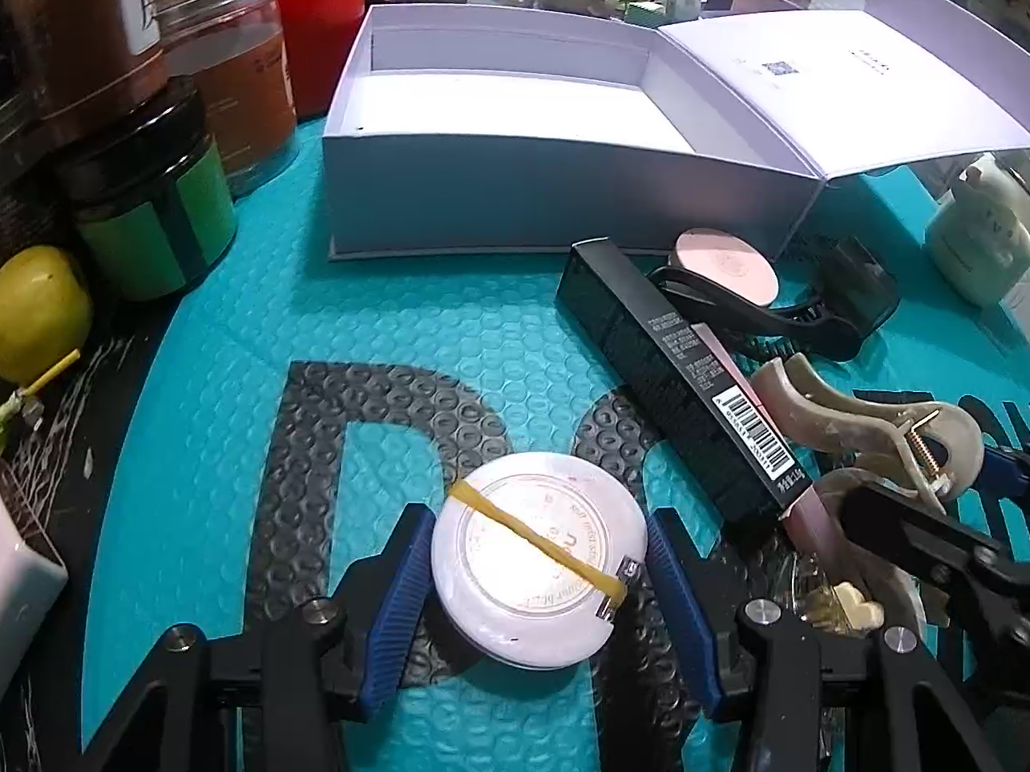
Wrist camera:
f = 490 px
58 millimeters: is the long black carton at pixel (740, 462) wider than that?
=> no
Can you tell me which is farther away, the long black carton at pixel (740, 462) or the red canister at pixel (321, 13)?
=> the red canister
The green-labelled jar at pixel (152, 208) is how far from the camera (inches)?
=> approximately 5.2 inches
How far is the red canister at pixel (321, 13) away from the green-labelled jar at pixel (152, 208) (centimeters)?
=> approximately 16.8 centimeters
